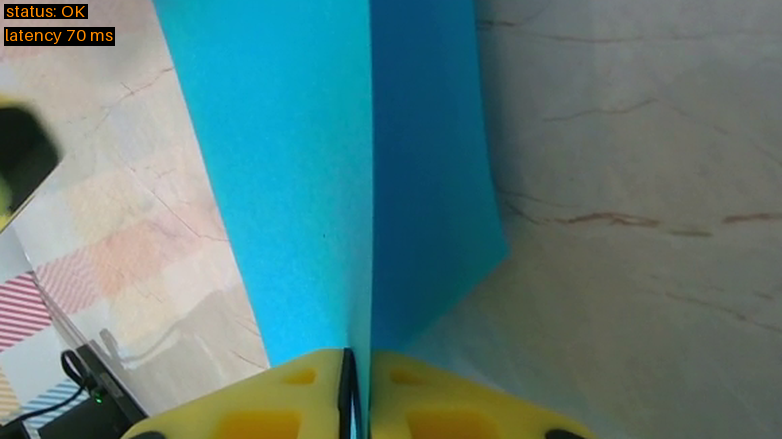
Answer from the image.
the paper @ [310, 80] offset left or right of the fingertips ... left 8 millimeters
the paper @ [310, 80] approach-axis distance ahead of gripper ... 25 millimeters
